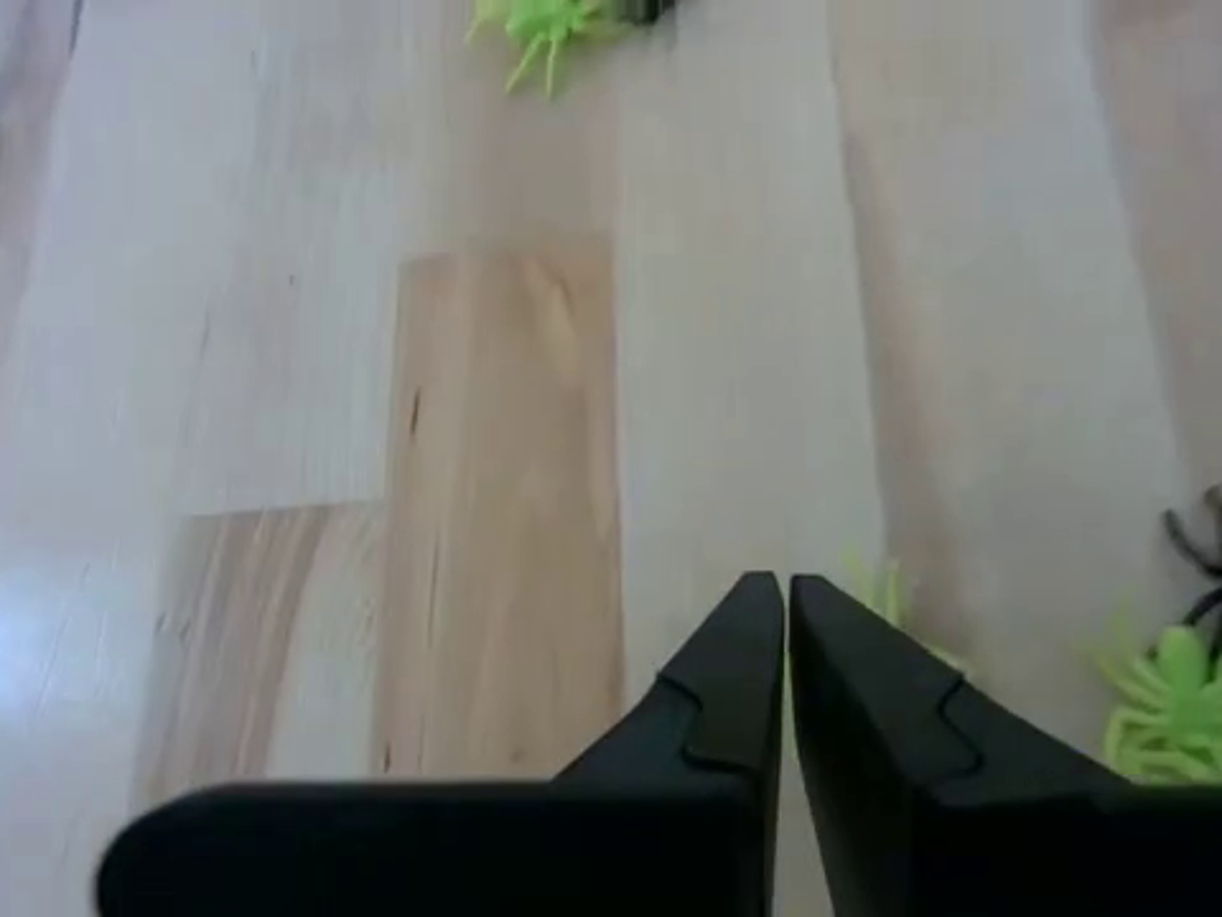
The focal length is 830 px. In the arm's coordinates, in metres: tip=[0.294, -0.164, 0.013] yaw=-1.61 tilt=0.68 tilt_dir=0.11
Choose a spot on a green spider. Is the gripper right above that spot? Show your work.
Green spider: pixel (1213, 689)
Going straight down, the gripper lands at: (791, 629)
Error right in the picture: about 0.058 m
Error up in the picture: about -0.010 m
Picture right, in the arm's axes = (cos(yaw), sin(yaw)) = (cos(-1.61), sin(-1.61)) = (-0.039, -0.999)
Picture up, in the arm's axes = (-sin(yaw), cos(yaw)) = (0.999, -0.039)
Move = error right * picture right + error up * picture up = 0.058 * (-0.039, -0.999) + (-0.010) * (0.999, -0.039) = (-0.012, -0.058) m
New position = tip + move = (0.294, -0.164) + (-0.012, -0.058) = (0.282, -0.222) m
Distance to move = sqrt((-0.012)^2 + (-0.058)^2) = 0.059 m
Lined up (within 0.02 m)? 0.059 >= 0.02, so no
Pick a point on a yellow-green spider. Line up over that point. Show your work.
Yellow-green spider: pixel (889, 592)
Going straight down, the gripper lands at: (791, 629)
Error right in the picture: about 0.016 m
Error up in the picture: about 0.006 m
Picture right, in the arm's axes = (cos(yaw), sin(yaw)) = (cos(-1.61), sin(-1.61)) = (-0.039, -0.999)
Picture up, in the arm's axes = (-sin(yaw), cos(yaw)) = (0.999, -0.039)
Move = error right * picture right + error up * picture up = 0.016 * (-0.039, -0.999) + 0.006 * (0.999, -0.039) = (0.005, -0.016) m
New position = tip + move = (0.294, -0.164) + (0.005, -0.016) = (0.299, -0.180) m
Distance to move = sqrt(0.005^2 + (-0.016)^2) = 0.017 m
Lined up to begin with (within 0.02 m)? 0.017 < 0.02, so yes
